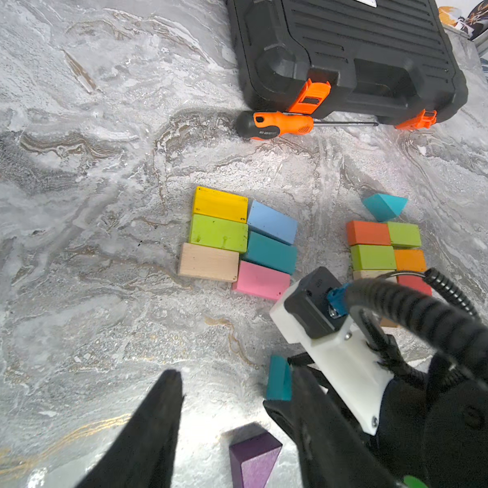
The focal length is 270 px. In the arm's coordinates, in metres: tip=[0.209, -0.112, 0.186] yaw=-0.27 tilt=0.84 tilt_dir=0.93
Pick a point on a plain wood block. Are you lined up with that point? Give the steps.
Plain wood block: at (209, 263)
Spot straight below the gripper: (165, 346)
Gap right in the image ≈ 0.035 m
Gap up in the image ≈ 0.073 m
Image right, in the arm's axes = (cos(yaw), sin(yaw)) = (cos(-0.27), sin(-0.27)) = (0.964, -0.267)
Image up, in the arm's axes = (-sin(yaw), cos(yaw)) = (0.267, 0.964)
Move = gap right × image right + gap up × image up = 0.035 × (0.964, -0.267) + 0.073 × (0.267, 0.964) = (0.053, 0.061) m
Goal = tip + move = (0.209, -0.112) + (0.053, 0.061) = (0.262, -0.051) m
Length of the move = √(0.053² + 0.061²) = 0.081 m
Lined up (within 0.02 m)? 0.081 ≥ 0.02, so no
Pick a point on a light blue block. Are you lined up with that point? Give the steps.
Light blue block: at (277, 226)
Spot straight below the gripper: (165, 346)
Gap right in the image ≈ 0.113 m
Gap up in the image ≈ 0.117 m
Image right, in the arm's axes = (cos(yaw), sin(yaw)) = (cos(-0.27), sin(-0.27)) = (0.964, -0.267)
Image up, in the arm's axes = (-sin(yaw), cos(yaw)) = (0.267, 0.964)
Move = gap right × image right + gap up × image up = 0.113 × (0.964, -0.267) + 0.117 × (0.267, 0.964) = (0.140, 0.083) m
Goal = tip + move = (0.209, -0.112) + (0.140, 0.083) = (0.349, -0.029) m
Length of the move = √(0.140² + 0.083²) = 0.163 m
Lined up (within 0.02 m)? 0.163 ≥ 0.02, so no
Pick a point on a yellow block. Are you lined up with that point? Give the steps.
Yellow block: at (217, 204)
Spot straight below the gripper: (165, 346)
Gap right in the image ≈ 0.041 m
Gap up in the image ≈ 0.132 m
Image right, in the arm's axes = (cos(yaw), sin(yaw)) = (cos(-0.27), sin(-0.27)) = (0.964, -0.267)
Image up, in the arm's axes = (-sin(yaw), cos(yaw)) = (0.267, 0.964)
Move = gap right × image right + gap up × image up = 0.041 × (0.964, -0.267) + 0.132 × (0.267, 0.964) = (0.075, 0.116) m
Goal = tip + move = (0.209, -0.112) + (0.075, 0.116) = (0.284, 0.004) m
Length of the move = √(0.075² + 0.116²) = 0.138 m
Lined up (within 0.02 m)? 0.138 ≥ 0.02, so no
